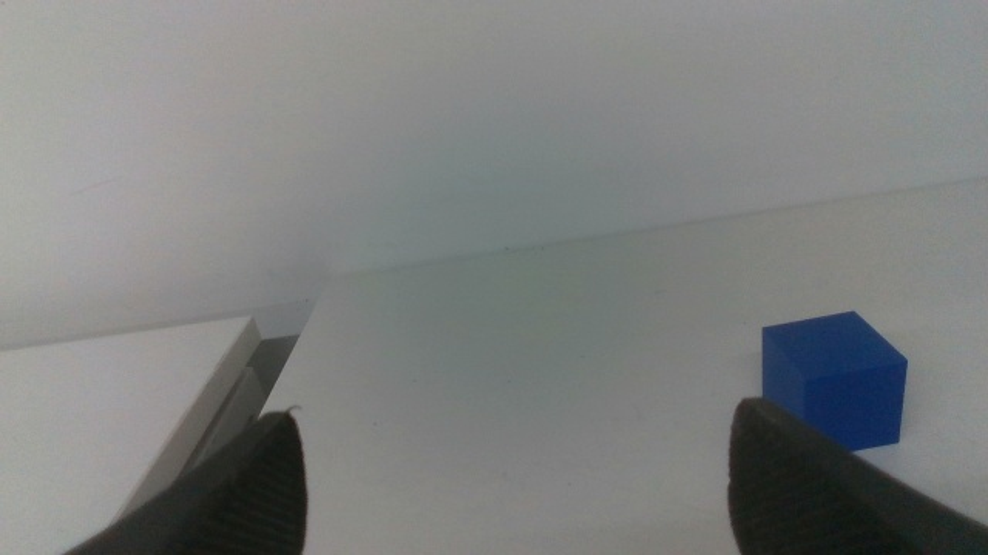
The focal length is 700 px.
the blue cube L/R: Right.
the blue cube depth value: 33 cm.
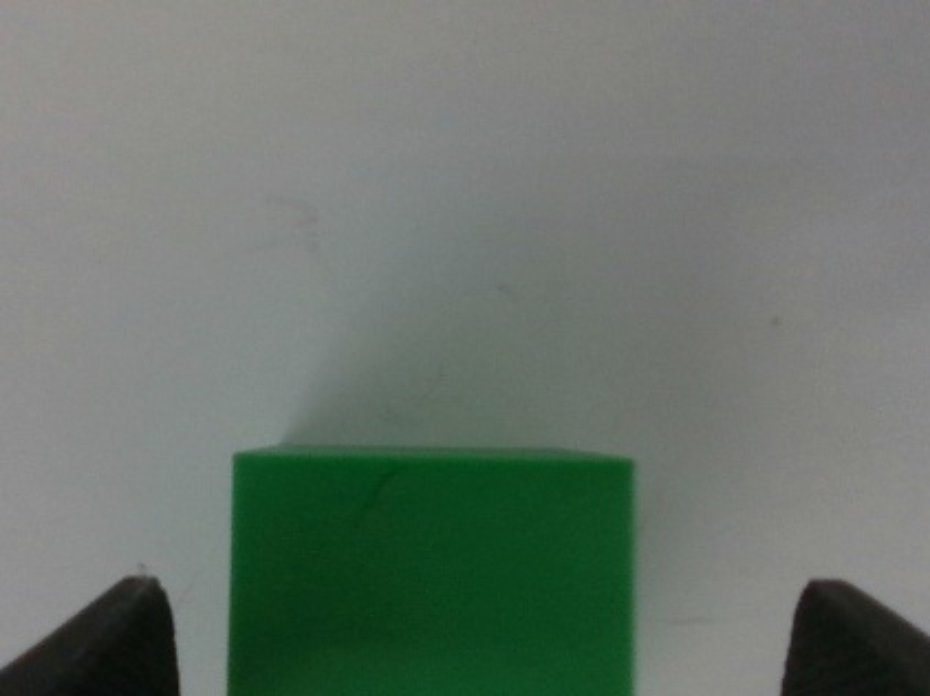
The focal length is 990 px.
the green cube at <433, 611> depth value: 11 cm.
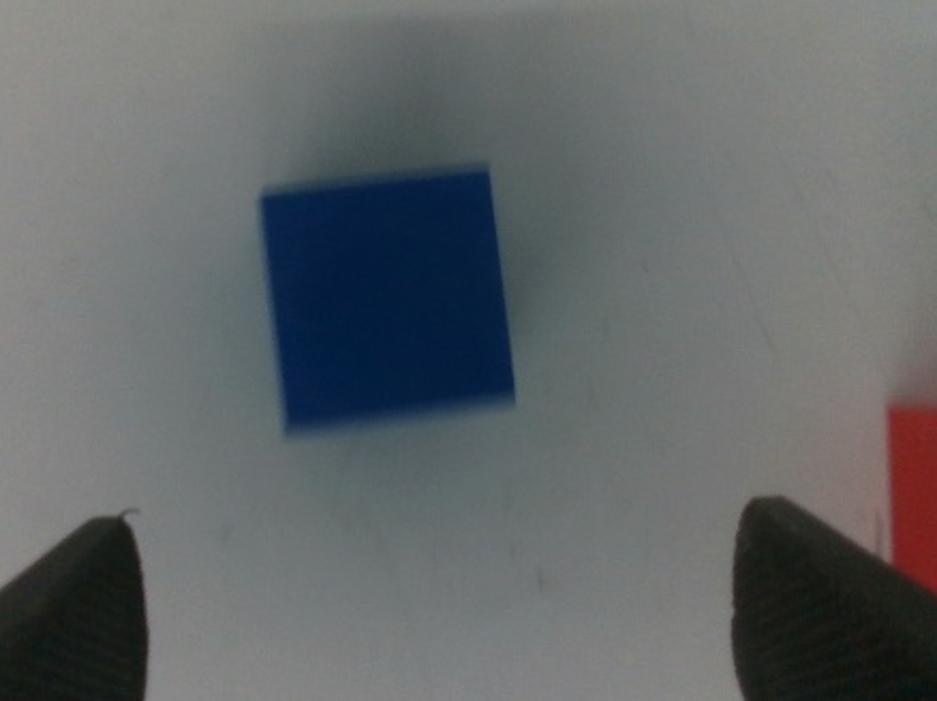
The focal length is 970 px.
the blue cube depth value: 20 cm.
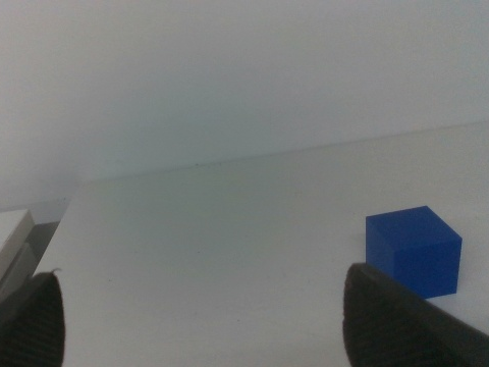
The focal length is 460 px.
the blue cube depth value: 33 cm.
